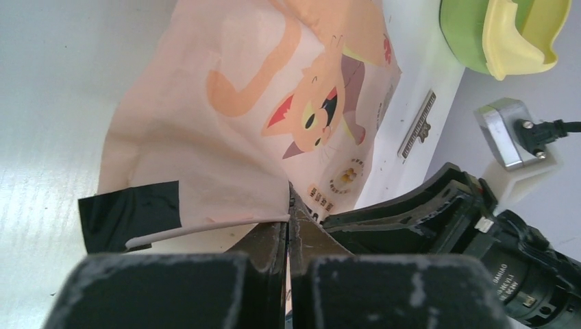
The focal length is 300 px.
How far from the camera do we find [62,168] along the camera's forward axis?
0.476ft

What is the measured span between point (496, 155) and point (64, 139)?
0.809 ft

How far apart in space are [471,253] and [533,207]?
0.639 metres

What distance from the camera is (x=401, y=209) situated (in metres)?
0.233

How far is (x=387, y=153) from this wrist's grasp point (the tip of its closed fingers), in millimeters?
367

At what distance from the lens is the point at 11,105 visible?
12.4 cm

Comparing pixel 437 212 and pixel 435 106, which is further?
pixel 435 106

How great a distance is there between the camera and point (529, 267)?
0.187 metres

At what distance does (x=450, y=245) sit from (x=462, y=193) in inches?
1.32

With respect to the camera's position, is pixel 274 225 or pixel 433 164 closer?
pixel 274 225

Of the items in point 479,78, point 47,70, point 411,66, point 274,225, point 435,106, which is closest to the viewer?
point 274,225

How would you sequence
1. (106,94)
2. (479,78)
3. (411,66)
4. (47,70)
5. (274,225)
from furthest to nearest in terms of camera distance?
(479,78)
(411,66)
(106,94)
(47,70)
(274,225)

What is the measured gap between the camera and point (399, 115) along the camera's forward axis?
0.471 m

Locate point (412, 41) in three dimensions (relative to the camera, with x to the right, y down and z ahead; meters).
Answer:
(0.174, -0.179, 0.424)

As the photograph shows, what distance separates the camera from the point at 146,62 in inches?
6.28

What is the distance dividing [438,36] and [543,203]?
1.495 feet

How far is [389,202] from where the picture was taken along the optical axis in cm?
24.8

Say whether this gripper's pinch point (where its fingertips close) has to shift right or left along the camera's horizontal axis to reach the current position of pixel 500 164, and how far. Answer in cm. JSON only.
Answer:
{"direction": "right", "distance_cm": 13.6}

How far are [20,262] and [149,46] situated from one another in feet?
0.415

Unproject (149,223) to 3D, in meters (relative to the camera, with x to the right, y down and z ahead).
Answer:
(-0.054, 0.022, 0.110)

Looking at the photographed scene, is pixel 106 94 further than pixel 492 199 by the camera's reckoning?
No

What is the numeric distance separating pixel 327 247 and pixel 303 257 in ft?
0.037

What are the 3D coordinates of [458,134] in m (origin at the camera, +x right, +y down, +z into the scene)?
(0.425, -0.079, 0.750)

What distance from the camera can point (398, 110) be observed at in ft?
1.513

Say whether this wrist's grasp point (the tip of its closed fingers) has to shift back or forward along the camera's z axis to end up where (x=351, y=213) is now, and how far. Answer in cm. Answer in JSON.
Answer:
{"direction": "forward", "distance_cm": 10.7}

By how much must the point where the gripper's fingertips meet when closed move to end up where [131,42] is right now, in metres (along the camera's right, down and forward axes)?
(-0.082, -0.081, 0.002)

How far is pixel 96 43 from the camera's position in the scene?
14.0 cm
